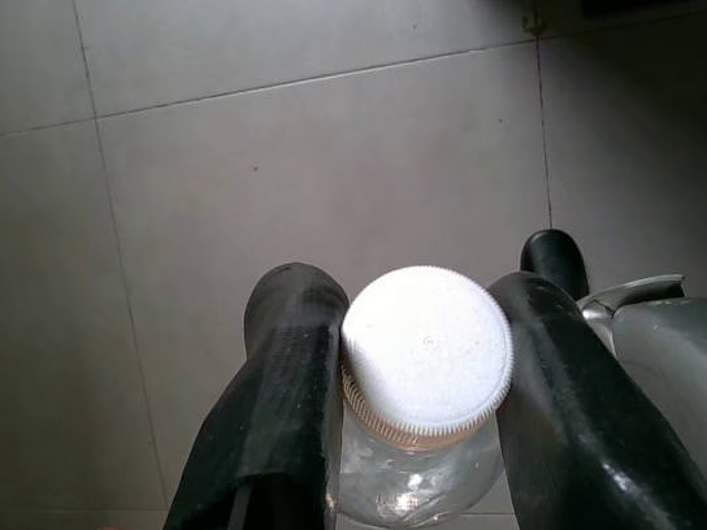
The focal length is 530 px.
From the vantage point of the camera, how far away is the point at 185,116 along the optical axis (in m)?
0.719

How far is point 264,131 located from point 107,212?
267 mm

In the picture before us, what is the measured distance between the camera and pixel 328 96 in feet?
2.192

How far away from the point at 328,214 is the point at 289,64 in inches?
7.69

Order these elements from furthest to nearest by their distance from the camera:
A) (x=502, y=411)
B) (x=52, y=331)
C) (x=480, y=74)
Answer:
1. (x=52, y=331)
2. (x=480, y=74)
3. (x=502, y=411)

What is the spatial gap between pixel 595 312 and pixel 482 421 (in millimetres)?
286

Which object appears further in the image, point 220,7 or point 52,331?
point 52,331

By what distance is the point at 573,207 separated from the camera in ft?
2.011

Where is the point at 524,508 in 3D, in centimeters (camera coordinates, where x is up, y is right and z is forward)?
(-3.6, 2.5, 7.5)

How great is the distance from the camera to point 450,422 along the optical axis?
0.075 meters

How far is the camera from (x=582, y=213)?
0.612 metres

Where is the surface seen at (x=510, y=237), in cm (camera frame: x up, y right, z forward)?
(3.4, 19.1, 63.6)

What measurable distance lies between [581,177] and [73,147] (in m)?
0.687

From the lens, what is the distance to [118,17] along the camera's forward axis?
28.39 inches

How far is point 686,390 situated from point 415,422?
16.1cm

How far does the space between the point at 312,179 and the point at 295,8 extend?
21.1 centimetres

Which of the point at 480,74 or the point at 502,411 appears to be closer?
the point at 502,411

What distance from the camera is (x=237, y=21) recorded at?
68.2 centimetres

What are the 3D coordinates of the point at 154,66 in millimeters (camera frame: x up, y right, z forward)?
(264, -265, 719)

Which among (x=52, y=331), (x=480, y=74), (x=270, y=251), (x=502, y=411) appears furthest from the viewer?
(x=52, y=331)

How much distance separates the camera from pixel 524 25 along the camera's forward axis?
601 millimetres

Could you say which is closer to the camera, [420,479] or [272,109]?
[420,479]

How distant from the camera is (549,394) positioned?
0.065 meters
